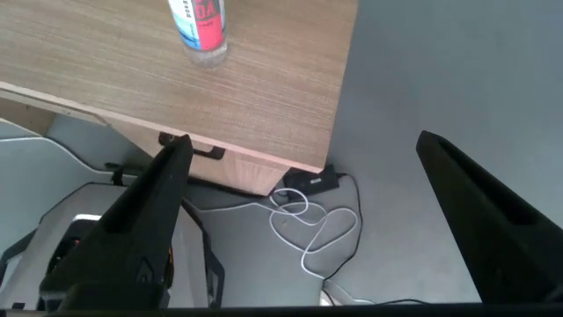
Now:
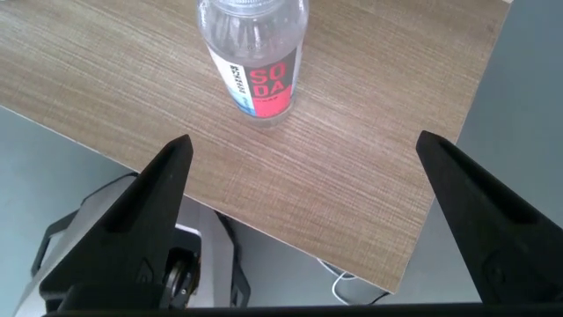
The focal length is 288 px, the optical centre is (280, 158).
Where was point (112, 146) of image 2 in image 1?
[89, 96]
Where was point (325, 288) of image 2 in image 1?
[294, 263]
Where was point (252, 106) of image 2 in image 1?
[196, 36]
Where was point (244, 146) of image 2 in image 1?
[196, 84]
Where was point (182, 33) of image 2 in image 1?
[135, 11]
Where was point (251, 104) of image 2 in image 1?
[195, 32]
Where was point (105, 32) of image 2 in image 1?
[71, 15]
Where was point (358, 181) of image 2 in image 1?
[284, 97]
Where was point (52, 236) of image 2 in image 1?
[9, 261]
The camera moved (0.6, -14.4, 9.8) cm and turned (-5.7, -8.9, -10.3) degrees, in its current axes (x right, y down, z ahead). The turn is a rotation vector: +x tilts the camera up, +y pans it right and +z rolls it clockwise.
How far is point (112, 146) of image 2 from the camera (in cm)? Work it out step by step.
In image 1: (89, 96)
Lens distortion: small
Corrected for the turn = (89, 96) rotated by (5.7, 8.9, 10.3) degrees = (158, 44)
Disparity in y = 44 - 146 = -102 px
Pixels from centre = 44 - 158 = -114 px
Depth = (focal length × move down - pixels from centre × move ahead) / disparity = (288 × (-14.4) - (-114) × 9.8) / (-102) = (-4147.2 - (-1117.2)) / (-102) = -3030 / (-102) = 29.7 cm
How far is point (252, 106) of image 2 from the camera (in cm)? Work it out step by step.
In image 1: (196, 36)
Lens distortion: small
Corrected for the turn = (196, 36) rotated by (5.7, 8.9, 10.3) degrees = (266, -5)
Disparity in y = -5 - 106 = -111 px
Pixels from centre = -5 - 158 = -163 px
Depth = (focal length × move down - pixels from centre × move ahead) / disparity = (288 × (-14.4) - (-163) × 9.8) / (-111) = (-4147.2 - (-1597.4)) / (-111) = -2549.8 / (-111) = 23.0 cm
